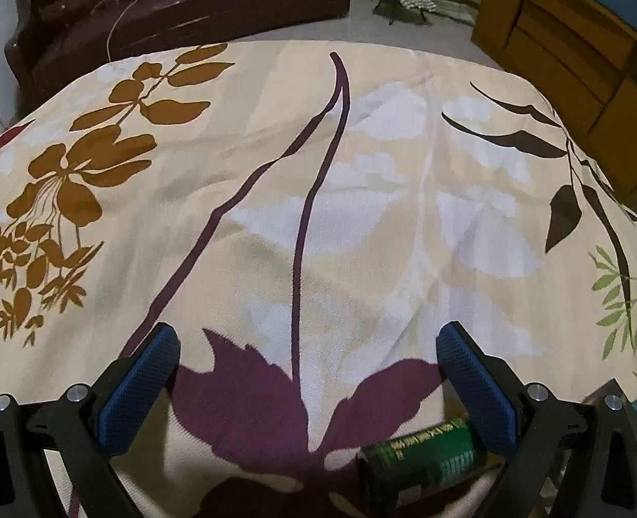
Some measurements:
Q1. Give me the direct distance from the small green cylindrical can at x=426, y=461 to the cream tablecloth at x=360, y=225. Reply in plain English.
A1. The distance is about 9.5 centimetres.

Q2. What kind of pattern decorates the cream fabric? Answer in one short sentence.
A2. It has a pattern of leaves and stems in purple, brown and other colours.

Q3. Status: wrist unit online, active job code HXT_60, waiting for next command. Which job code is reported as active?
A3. HXT_60

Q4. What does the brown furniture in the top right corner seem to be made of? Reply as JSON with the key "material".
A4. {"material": "wood"}

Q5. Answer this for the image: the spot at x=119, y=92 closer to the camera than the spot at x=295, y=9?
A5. Yes.

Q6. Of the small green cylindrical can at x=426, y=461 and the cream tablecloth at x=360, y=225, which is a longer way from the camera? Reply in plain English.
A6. Looks like the cream tablecloth.

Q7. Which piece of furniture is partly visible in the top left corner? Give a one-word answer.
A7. Sofa

